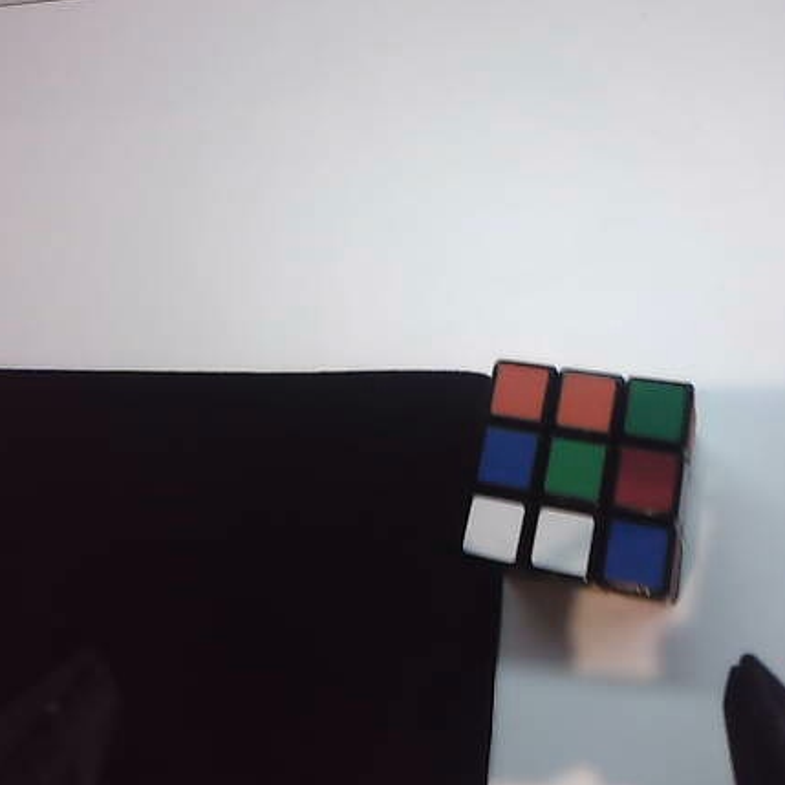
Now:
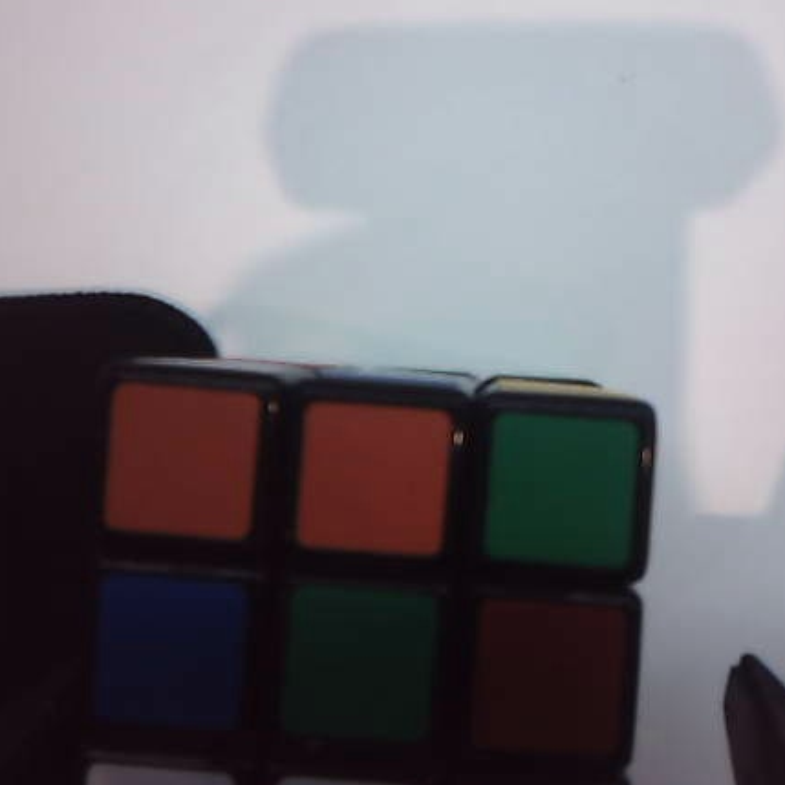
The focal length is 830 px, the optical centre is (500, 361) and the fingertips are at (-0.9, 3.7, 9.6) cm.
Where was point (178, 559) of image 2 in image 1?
[514, 426]
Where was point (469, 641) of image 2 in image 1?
[616, 464]
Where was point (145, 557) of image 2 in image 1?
[503, 424]
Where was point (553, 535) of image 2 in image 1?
[651, 428]
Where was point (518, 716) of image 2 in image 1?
[633, 494]
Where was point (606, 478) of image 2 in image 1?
[672, 408]
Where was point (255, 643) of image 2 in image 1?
[538, 458]
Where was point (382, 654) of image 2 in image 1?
[583, 466]
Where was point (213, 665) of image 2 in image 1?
[522, 464]
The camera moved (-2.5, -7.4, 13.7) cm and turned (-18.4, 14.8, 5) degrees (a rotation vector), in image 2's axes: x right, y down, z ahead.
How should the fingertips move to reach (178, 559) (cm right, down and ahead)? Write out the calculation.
Match in image 1: (514, 426)
Lens distortion: small
With the camera's turn undone = (514, 426) rotated by (18.4, -14.8, -5) degrees = (285, 160)
Parallax in y = 160 − 559 = -399 px
Pixels from centre = 160 − 361 = -201 px
Depth = (focal length × move down − pixels from centre × move ahead) / parallax = (830 × (-7.4) − (-201) × 13.7) / (-399) = (-6142 − (-2753.7)) / (-399) = -3388.3 / (-399) = 8.5 cm
Right of the camera = (x − centre x) × depth / focal length = (178 − 500) × 8.5 / 830 = -3.3 cm
Down from the camera = (y − centre y) × depth / focal length = (559 − 361) × 8.5 / 830 = 2.0 cm
Offset = (right, down, depth) − fingertips = (-3.3, 2.0, 8.5) − (-0.9, 3.7, 9.6) = (-2.4, -1.7, -1.1) cm
Between the fingers? no
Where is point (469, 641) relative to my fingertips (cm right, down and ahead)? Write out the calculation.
Match in image 1: (616, 464)
Lens distortion: small
With the camera's turn undone = (616, 464) rotated by (18.4, -14.8, -5) degrees = (396, 193)
Parallax in y = 193 − 641 = -448 px
Pixels from centre = 193 − 361 = -168 px
Depth = (focal length × move down − pixels from centre × move ahead) / parallax = (830 × (-7.4) − (-168) × 13.7) / (-448) = (-6142 − (-2301.6)) / (-448) = -3840.4 / (-448) = 8.6 cm
Right of the camera = (x − centre x) × depth / focal length = (469 − 500) × 8.6 / 830 = -0.3 cm
Down from the camera = (y − centre y) × depth / focal length = (641 − 361) × 8.6 / 830 = 2.9 cm
Offset = (right, down, depth) − fingertips = (-0.3, 2.9, 8.6) − (-0.9, 3.7, 9.6) = (0.6, -0.8, -1.0) cm
Between the fingers? maybe
